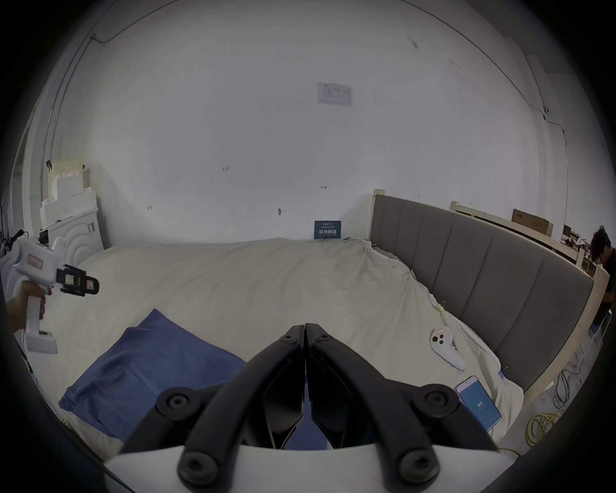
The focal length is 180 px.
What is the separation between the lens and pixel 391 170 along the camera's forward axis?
1.093m

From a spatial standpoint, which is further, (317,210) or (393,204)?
(317,210)

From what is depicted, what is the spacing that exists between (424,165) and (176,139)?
175.4cm

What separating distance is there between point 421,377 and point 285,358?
1.330 feet

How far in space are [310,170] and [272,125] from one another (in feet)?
1.201

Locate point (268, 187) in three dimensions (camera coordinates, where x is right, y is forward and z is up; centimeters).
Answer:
(-24.2, 105.6, 36.0)

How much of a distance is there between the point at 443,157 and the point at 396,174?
519 millimetres

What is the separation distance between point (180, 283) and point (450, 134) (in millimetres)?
2035

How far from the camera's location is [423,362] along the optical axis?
31.3 cm

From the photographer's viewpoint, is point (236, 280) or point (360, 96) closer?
point (236, 280)

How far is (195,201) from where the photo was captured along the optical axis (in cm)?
101.9

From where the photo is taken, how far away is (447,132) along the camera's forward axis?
3.291 feet

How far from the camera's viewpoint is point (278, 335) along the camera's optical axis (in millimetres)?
419

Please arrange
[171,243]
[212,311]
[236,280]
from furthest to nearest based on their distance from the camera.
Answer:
[171,243] → [236,280] → [212,311]

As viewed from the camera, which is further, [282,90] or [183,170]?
[183,170]

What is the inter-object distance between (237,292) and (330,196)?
81.1cm

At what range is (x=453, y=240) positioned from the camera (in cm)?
45.2

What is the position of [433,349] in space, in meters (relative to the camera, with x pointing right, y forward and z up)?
(0.312, 0.337, -0.255)

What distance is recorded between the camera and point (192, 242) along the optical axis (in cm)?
110.0

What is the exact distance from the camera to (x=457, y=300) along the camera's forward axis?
1.361 ft

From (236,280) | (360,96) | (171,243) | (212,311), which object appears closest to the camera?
(212,311)

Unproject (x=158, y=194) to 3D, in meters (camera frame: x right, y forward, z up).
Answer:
(-1.046, 0.958, 0.366)

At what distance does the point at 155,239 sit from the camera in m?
1.054
